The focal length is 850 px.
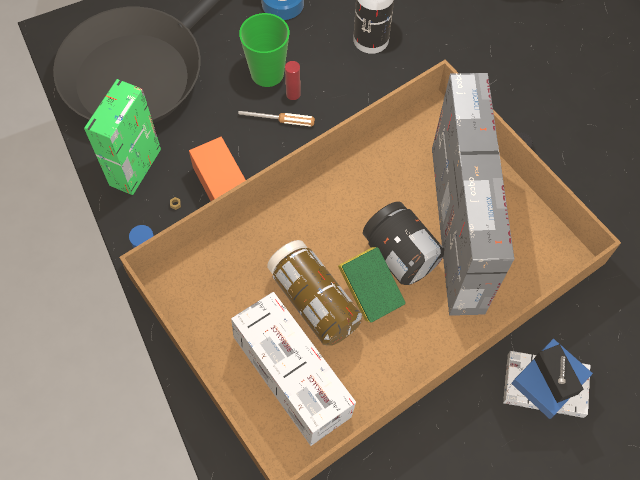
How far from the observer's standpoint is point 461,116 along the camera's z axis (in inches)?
45.64

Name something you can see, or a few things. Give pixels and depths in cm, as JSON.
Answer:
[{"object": "box", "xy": [123, 136], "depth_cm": 122.2}, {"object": "screwdriver", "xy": [285, 118], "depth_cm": 138.0}]

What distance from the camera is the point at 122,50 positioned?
1451 millimetres

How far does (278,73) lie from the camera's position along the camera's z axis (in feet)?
4.588

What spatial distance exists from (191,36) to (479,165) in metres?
0.568

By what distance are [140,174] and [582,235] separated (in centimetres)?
69.0

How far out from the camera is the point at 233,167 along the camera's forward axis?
129.5cm

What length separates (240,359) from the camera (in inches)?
47.95

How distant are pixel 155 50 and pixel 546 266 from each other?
2.436 ft

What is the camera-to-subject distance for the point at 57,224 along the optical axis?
203.7 cm

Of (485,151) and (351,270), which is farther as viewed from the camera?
(351,270)

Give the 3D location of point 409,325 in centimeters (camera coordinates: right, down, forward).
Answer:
(13.1, 12.5, 124.2)

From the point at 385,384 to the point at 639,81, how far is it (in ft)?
2.274

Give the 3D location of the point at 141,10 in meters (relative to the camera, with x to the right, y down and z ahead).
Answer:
(-0.303, -0.390, 1.441)

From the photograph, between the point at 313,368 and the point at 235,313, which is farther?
the point at 235,313

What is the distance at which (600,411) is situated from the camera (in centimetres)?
119.3

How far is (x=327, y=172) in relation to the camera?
1.352 m

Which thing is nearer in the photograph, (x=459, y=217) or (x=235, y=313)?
(x=459, y=217)
